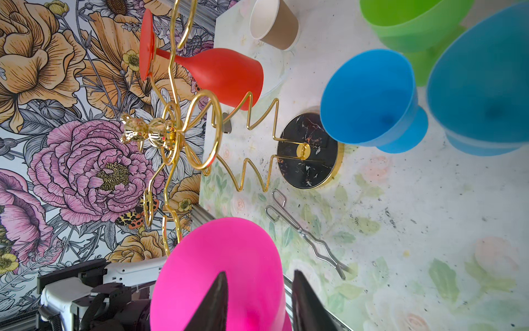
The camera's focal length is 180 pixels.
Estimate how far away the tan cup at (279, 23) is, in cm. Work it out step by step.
Physical size ≈ 11.1 cm
Edges: (251, 12), (298, 31)
Size in the image = √((298 − 251)² + (31 − 12)²) = 51 px
Distance from the camera = focal length × physical size ÷ size in the image = 180 × 11.1 ÷ 51 = 39.2 cm
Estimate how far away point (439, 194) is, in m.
0.258
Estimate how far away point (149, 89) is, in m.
0.669
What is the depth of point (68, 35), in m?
0.519
